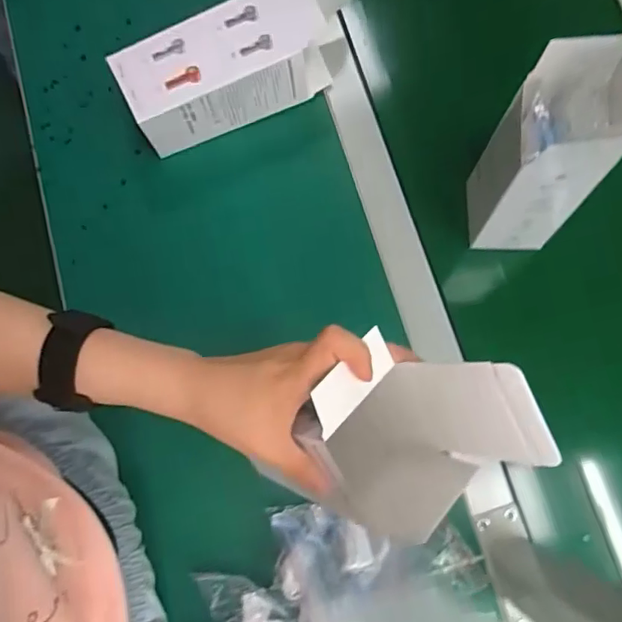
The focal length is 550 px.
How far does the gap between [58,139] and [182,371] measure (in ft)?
1.19

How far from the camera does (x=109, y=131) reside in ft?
1.89

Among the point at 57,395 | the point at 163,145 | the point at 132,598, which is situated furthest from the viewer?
the point at 163,145

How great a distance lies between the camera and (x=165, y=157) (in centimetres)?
56.3

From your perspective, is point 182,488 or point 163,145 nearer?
point 182,488

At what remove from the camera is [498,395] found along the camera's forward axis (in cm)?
28.4

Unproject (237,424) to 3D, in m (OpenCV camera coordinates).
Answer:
(-0.043, 0.067, 0.329)

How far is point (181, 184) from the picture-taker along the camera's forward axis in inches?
22.29

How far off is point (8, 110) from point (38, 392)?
142.7 cm

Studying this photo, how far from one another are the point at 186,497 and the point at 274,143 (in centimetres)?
35.1

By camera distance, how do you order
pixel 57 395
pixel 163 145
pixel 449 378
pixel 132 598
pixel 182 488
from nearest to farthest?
pixel 449 378 < pixel 57 395 < pixel 132 598 < pixel 182 488 < pixel 163 145

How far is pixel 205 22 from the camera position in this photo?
50.7 centimetres

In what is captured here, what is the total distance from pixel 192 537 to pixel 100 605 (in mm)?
158

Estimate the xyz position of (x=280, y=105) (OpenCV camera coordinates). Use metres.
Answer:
(-0.031, -0.209, 0.561)

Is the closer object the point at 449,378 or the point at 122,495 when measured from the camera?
the point at 449,378

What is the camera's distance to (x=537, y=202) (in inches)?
16.89

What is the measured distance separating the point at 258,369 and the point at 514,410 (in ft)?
0.48

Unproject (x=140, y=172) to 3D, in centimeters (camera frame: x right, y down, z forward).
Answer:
(-17.1, -13.9, 56.4)

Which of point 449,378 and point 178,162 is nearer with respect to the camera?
point 449,378

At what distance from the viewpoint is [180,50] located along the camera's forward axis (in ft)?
1.64

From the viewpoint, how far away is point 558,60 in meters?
0.38

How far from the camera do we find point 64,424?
432mm

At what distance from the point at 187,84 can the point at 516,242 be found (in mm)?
335
